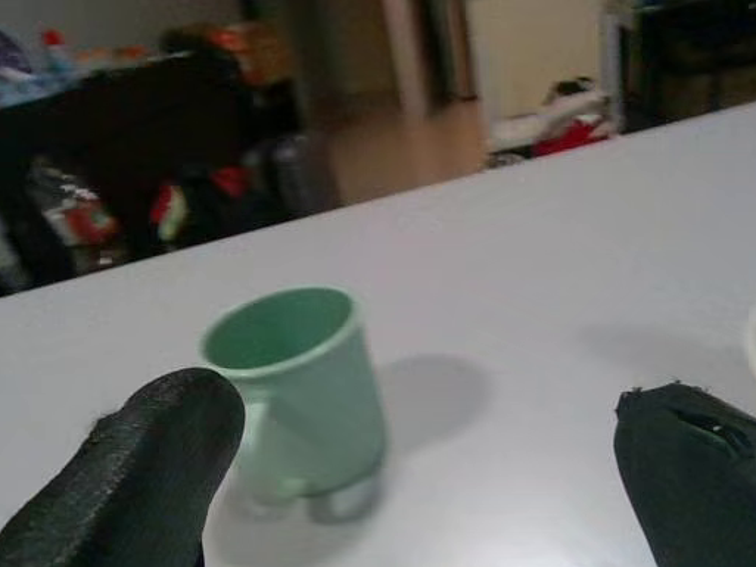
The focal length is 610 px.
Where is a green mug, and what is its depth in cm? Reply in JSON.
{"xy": [299, 388], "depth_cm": 26.6}
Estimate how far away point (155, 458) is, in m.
0.072
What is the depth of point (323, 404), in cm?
27.4
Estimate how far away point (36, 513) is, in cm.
6.2
